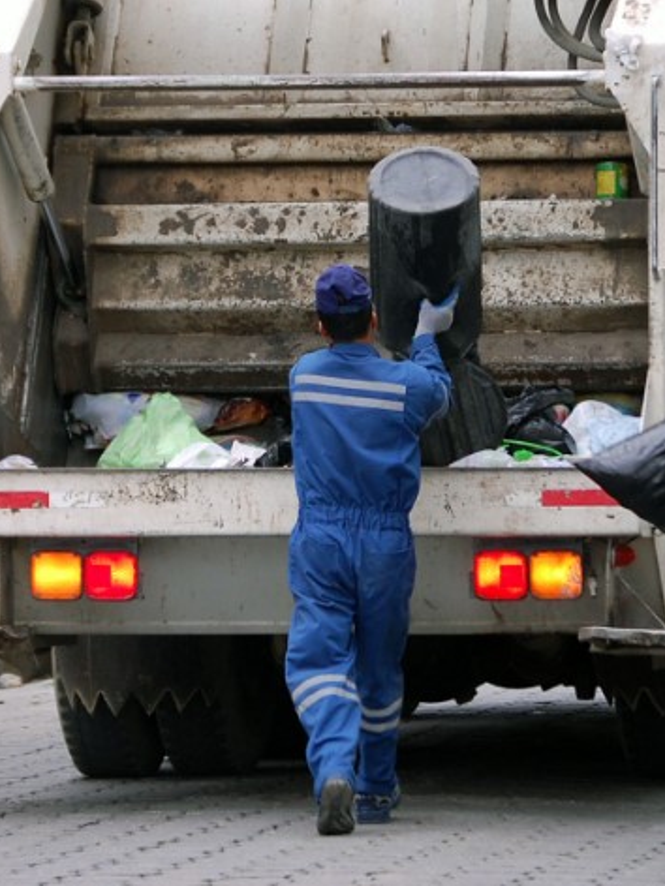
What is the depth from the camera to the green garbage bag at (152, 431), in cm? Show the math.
Edge pixels: (99, 467), (187, 408)
Real size parallel to the image plane: about 28.0 cm
Apparent size = sqrt((187 - 99)^2 + (467 - 408)^2) = 106 px
Focal length: about 5850 px
Depth = focal length * real size / apparent size = 5850 * 28.0 / 106 = 1545.3 cm
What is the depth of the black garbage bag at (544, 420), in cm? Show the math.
Edge pixels: (507, 408), (573, 407)
Real size parallel to the image plane: about 17.1 cm
Apparent size = sqrt((573 - 507)^2 + (408 - 407)^2) = 66 px
Depth = focal length * real size / apparent size = 5850 * 17.1 / 66 = 1515.7 cm
